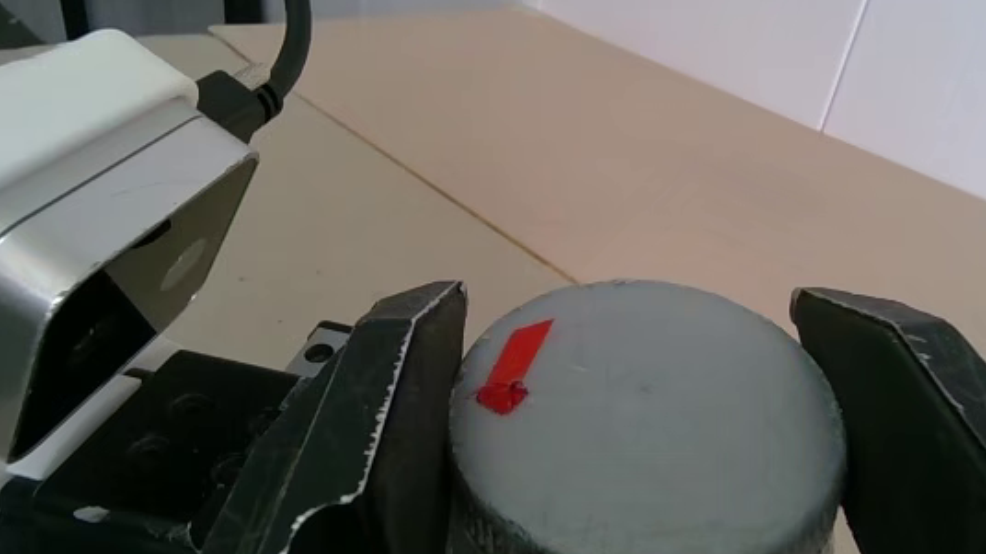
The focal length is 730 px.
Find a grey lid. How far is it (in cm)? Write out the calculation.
Pixel: (668, 450)
Edges: (450, 431), (842, 443)
Size in the image = sqrt((842 - 450)**2 + (443 - 431)**2) = 392 px
Real size ~ 4.4 cm
Distance = focal length * real size / size in the image = 730 * 4.4 / 392 = 8.2 cm
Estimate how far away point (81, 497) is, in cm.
11.3
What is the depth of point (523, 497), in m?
0.073
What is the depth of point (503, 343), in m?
0.092
